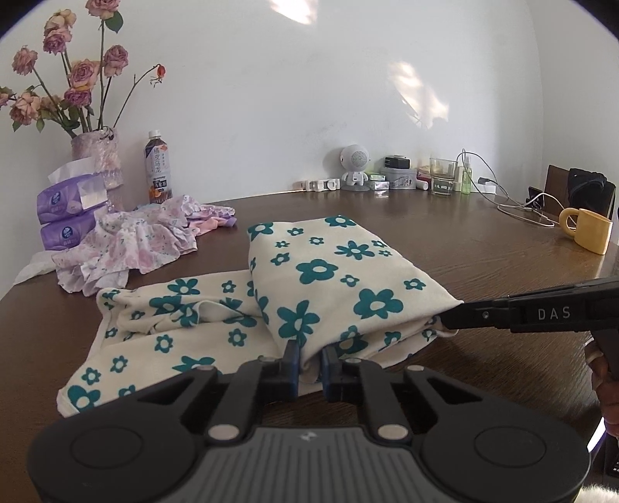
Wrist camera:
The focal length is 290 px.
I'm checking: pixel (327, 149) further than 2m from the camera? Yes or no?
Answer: No
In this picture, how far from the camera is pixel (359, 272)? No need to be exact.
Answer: 0.20m
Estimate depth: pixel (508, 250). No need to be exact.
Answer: 0.37m
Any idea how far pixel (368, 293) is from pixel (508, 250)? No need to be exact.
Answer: 0.34m
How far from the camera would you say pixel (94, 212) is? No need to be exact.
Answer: 0.42m
